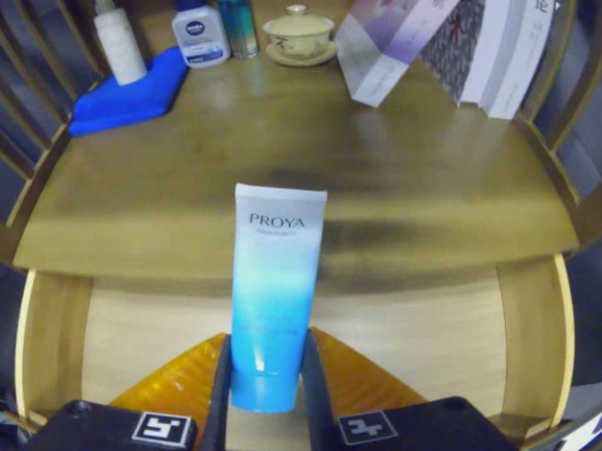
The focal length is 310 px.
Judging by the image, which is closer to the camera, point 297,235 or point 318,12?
point 297,235

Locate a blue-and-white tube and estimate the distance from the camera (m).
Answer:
[274, 295], 0.117 m

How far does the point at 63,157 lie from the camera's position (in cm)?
26.8

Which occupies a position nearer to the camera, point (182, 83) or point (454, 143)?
point (454, 143)

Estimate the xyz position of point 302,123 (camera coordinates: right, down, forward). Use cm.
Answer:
(0.3, -10.8, 27.1)

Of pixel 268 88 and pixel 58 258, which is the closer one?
pixel 58 258

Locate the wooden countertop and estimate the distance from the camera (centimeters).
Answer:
[397,199], 22.2 centimeters

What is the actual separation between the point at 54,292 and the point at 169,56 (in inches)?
14.48

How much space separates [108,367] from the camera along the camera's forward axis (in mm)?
255

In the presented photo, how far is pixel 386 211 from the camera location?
0.217m

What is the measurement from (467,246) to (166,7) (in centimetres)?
44.6

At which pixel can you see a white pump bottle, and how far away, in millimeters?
[118, 35], 257 millimeters

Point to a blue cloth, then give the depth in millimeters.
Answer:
(129, 100), 275 millimeters

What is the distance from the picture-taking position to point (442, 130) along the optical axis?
0.261m

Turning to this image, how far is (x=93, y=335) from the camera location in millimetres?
274

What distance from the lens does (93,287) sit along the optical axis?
304mm

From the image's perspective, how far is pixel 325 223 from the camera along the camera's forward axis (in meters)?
0.214

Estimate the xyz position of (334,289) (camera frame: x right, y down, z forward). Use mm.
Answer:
(34, 73, 301)

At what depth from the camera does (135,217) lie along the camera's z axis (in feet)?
0.731

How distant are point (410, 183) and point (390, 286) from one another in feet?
0.417

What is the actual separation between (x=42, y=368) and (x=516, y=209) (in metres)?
0.471

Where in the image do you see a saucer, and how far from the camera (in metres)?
(301, 60), 0.310 metres

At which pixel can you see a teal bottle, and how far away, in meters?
(236,15), 0.282 meters
